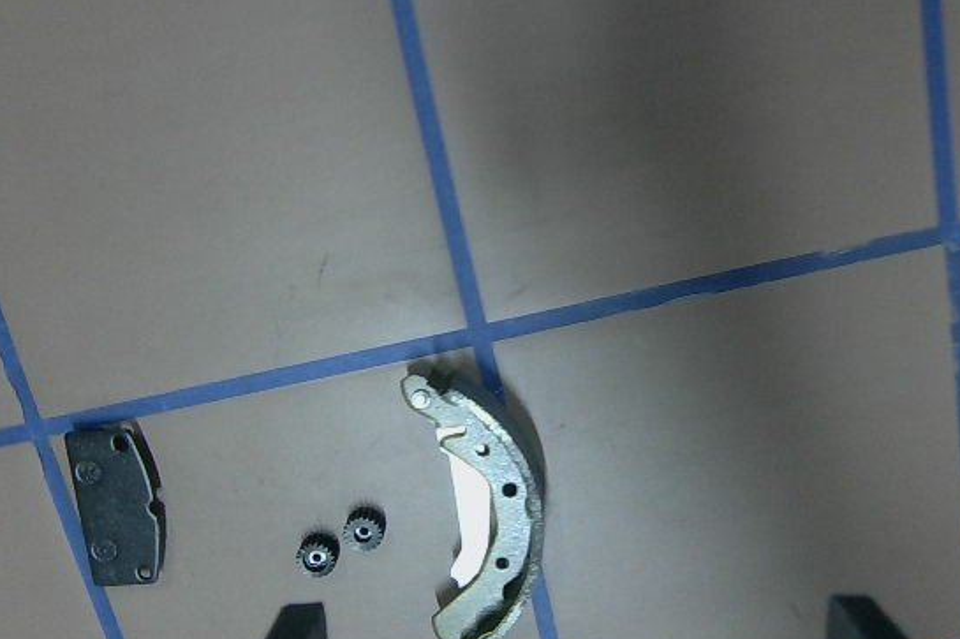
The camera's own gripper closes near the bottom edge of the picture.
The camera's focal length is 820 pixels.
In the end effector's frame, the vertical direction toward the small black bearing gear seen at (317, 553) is down.
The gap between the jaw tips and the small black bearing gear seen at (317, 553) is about 33.9 cm.
